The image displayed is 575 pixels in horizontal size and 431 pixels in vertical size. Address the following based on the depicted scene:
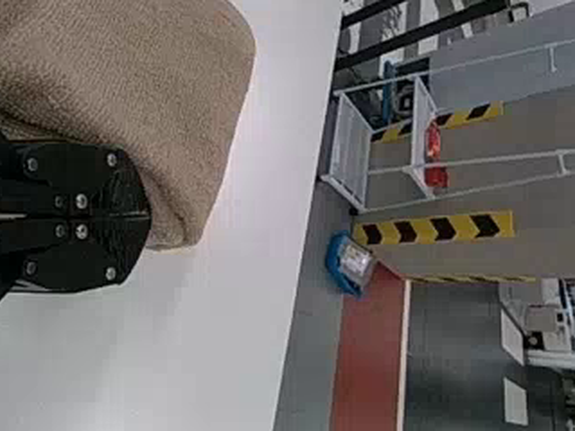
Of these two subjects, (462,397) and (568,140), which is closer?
(568,140)

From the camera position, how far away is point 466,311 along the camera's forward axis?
421.1 centimetres

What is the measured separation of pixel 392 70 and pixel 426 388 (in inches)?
93.24

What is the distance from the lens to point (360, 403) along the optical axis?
2.18 metres

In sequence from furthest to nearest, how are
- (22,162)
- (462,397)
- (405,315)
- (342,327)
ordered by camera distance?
(462,397), (405,315), (342,327), (22,162)

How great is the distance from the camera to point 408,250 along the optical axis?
2188 millimetres

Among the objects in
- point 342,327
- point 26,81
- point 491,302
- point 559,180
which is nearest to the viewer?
point 26,81

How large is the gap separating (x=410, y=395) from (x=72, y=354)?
9.845 ft

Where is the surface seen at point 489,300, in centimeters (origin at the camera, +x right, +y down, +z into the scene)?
(270.2, 114.2, 524.6)

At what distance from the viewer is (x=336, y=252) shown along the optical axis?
1.96m

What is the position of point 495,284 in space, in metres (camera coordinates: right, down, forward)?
(3.013, 1.005, 5.698)

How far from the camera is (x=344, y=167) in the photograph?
2.08 m

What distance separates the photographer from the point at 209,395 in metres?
0.28

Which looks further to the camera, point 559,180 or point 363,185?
point 363,185

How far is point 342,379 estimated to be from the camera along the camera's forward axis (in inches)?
80.68

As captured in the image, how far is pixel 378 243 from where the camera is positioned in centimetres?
216.2

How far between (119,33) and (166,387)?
0.22 metres

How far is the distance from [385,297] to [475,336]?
2506 millimetres

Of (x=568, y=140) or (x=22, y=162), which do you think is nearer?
(x=22, y=162)

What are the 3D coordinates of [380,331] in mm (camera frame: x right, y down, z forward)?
(579, 727, 2458)

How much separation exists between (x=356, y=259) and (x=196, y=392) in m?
1.76

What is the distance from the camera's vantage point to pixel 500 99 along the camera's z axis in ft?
6.64

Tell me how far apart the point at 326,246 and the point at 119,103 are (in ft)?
6.14
